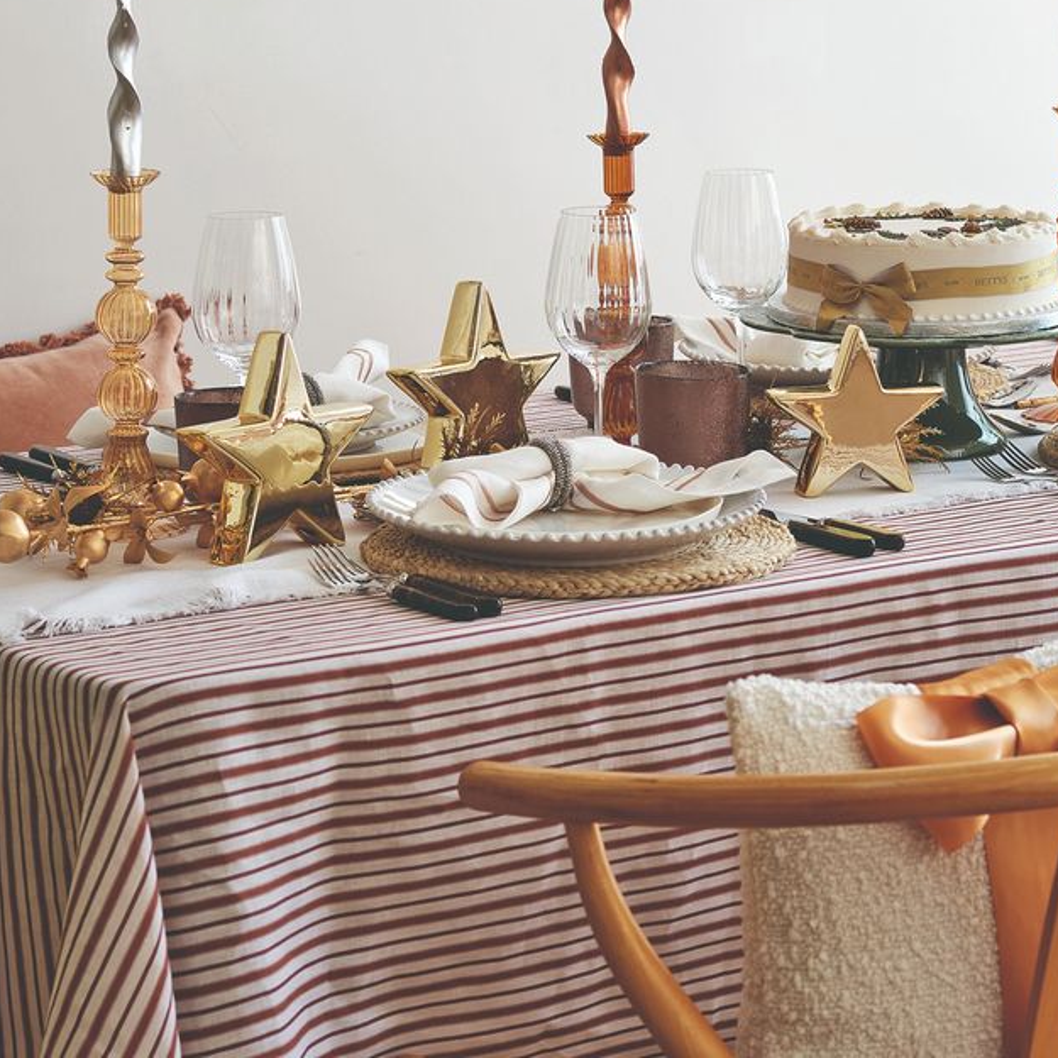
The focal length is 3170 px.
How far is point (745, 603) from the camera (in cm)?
245.0
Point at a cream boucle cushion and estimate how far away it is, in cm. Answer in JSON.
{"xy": [928, 903], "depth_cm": 209.2}
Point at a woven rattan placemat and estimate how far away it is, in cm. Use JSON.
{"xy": [596, 581], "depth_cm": 246.0}
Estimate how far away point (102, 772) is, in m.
2.205
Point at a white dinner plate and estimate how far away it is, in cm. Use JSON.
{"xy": [564, 527], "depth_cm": 253.1}
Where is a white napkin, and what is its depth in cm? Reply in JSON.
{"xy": [589, 484], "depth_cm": 258.4}
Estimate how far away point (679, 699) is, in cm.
243.6
